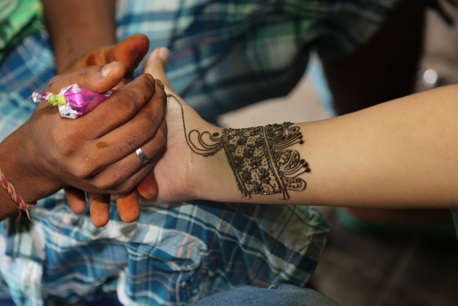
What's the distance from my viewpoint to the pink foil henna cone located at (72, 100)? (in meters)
Roughly 0.295 meters.
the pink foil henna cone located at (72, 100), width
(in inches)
Something like 1.0 inches.
